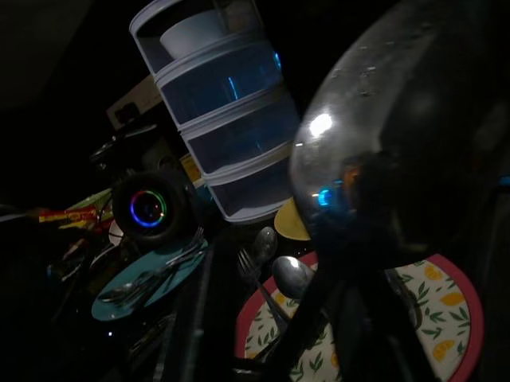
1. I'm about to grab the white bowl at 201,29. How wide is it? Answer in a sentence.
The white bowl at 201,29 measures 53 millimeters across.
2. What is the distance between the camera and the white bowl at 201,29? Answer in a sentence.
The estimated depth of the white bowl at 201,29 from the camera is 527 millimeters.
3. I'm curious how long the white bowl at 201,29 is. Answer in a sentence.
A ruler laid along the white bowl at 201,29 would read about 108 millimeters.
